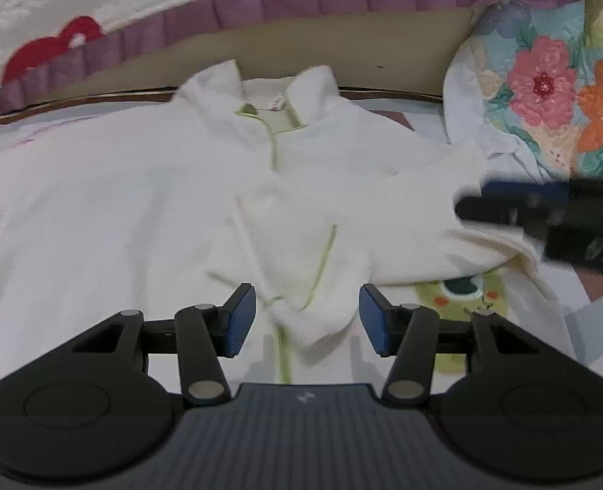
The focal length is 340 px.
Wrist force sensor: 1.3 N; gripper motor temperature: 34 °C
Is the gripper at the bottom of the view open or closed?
Open
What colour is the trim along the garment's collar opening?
The trim is yellow-green.
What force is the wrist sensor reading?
The wrist force sensor reads 1.3 N.
What's the length of the vector from the white fleece jacket at column 126, row 203 to the spot at column 574, row 90? Use meters. Tell me briefly.
About 0.668 m.
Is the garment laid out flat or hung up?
Laid out flat
